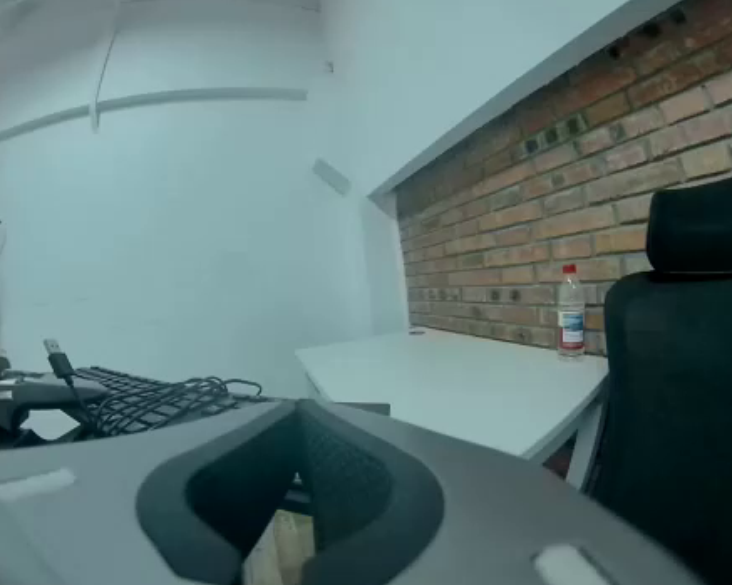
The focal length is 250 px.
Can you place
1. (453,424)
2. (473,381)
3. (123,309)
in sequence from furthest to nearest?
(123,309) → (473,381) → (453,424)

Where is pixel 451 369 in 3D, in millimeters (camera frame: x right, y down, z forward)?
(250, 219, 729)

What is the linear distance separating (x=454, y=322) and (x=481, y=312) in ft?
0.53

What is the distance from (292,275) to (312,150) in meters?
0.77

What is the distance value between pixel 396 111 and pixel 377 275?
0.82 meters

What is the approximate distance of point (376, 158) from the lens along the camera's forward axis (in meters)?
1.24

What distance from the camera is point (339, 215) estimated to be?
4.685 feet

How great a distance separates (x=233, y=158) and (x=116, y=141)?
29.34 inches

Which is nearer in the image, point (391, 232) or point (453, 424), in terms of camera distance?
point (453, 424)

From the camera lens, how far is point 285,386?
1.30m

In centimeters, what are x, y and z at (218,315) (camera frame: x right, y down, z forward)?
(-74.6, 12.8, 114.8)

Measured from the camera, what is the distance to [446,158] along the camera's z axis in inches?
40.59

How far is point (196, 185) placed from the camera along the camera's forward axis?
1093 mm

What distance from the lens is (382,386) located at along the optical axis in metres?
0.65

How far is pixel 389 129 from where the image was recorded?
3.602 ft

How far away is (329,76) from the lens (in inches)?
55.53

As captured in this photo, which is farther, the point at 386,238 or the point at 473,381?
the point at 386,238

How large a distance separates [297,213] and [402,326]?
868mm

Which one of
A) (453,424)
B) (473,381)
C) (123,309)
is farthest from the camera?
(123,309)

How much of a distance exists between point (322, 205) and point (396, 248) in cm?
48.6

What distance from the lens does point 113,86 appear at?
0.80 metres

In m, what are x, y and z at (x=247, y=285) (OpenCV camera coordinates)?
(-0.611, -0.033, 1.213)
